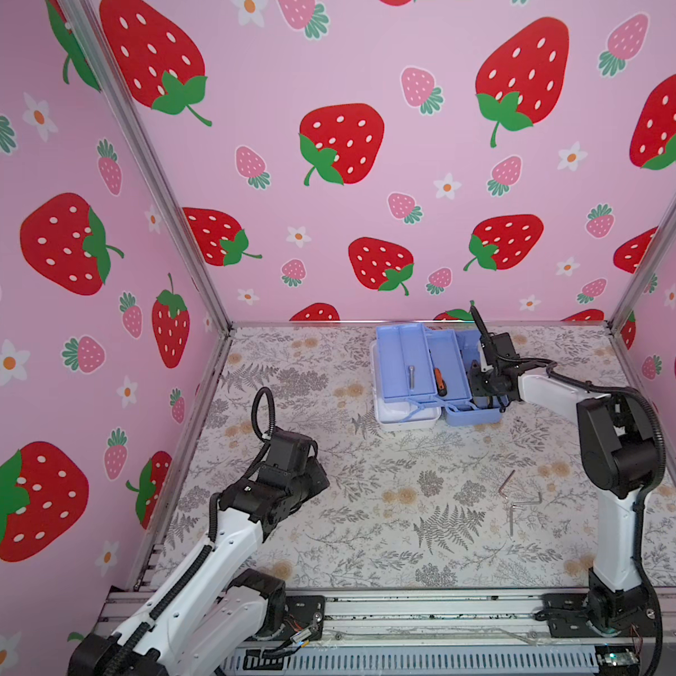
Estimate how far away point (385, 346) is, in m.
1.046
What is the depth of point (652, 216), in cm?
101.8
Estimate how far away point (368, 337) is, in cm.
121.4
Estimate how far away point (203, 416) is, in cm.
106.4
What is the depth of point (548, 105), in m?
0.831
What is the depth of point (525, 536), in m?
0.853
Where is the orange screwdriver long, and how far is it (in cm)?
(440, 379), 100.0 cm
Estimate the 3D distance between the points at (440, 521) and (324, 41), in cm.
95.8
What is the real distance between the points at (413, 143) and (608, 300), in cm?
73.3
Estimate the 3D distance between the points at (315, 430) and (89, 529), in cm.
46.4
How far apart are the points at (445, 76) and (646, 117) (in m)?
0.425
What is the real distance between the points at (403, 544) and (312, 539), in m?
0.187
